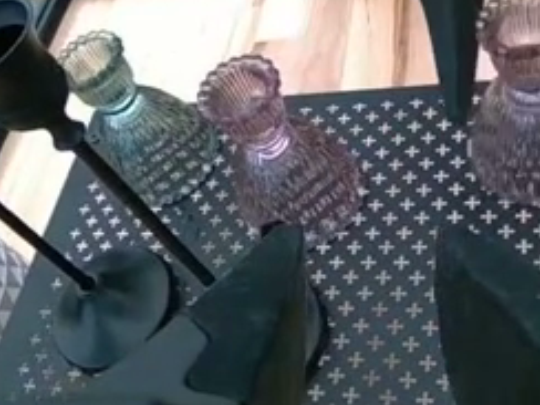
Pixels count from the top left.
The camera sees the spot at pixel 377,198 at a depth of 0.36 m.
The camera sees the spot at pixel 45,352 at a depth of 0.38 m.
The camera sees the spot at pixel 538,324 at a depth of 0.07 m.
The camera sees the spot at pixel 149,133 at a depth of 0.39 m.
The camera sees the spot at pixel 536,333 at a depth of 0.07 m.
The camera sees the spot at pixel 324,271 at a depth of 0.35 m.
